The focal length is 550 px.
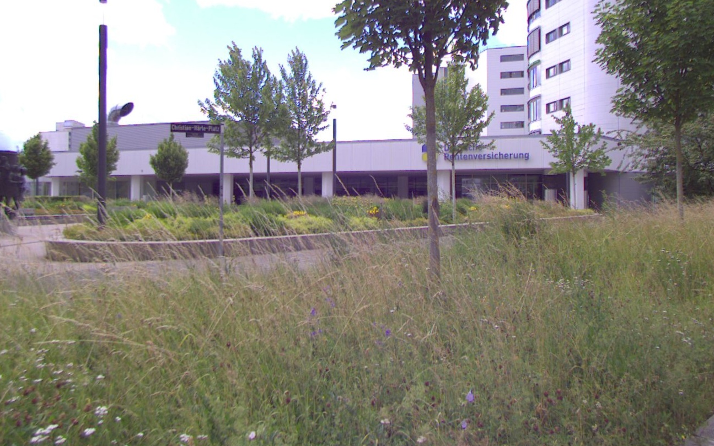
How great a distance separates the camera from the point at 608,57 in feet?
40.5

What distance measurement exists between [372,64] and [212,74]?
53.5 ft

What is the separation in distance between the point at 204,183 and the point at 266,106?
1676 inches

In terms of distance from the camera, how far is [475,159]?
4237 centimetres

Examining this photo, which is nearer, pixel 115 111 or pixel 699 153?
pixel 699 153

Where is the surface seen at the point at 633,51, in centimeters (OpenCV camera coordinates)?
(603, -362, 1208)

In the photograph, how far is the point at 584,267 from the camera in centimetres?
709

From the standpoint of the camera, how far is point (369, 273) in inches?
280

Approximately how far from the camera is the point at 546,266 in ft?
24.2

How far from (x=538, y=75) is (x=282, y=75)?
38.9m

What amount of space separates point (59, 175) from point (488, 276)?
56057 millimetres

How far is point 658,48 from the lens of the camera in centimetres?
1130

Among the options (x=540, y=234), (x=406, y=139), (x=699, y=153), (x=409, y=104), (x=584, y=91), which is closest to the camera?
(x=540, y=234)

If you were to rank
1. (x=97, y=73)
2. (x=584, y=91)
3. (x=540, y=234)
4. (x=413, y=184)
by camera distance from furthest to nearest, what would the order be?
(x=413, y=184), (x=584, y=91), (x=97, y=73), (x=540, y=234)

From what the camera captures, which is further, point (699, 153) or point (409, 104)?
point (409, 104)

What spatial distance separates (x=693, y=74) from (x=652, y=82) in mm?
938

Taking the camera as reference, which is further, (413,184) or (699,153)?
(413,184)

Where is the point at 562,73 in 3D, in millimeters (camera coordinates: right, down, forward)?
(18802, -13219, 50395)

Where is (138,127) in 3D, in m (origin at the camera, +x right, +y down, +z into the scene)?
(-24.94, -10.51, 60.88)

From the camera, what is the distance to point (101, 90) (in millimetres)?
13102

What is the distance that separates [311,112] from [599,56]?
44.7ft

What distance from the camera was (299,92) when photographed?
75.2 ft

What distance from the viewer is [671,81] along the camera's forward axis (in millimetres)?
11197
